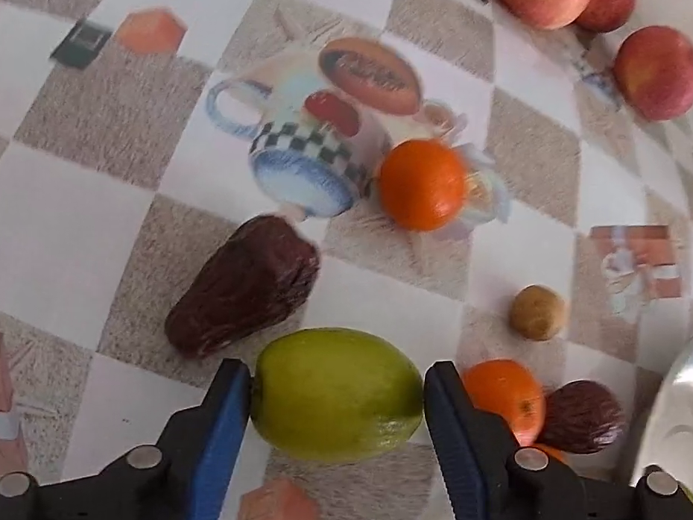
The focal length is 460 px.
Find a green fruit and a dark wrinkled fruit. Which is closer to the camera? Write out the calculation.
Green fruit: pixel (334, 395), depth ≈ 11.2 cm
Dark wrinkled fruit: pixel (259, 277), depth ≈ 13.9 cm
Depths: 11.2 < 13.9
Answer: green fruit
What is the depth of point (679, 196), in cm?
28.5
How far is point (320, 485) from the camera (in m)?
0.152
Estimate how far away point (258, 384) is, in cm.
11.7
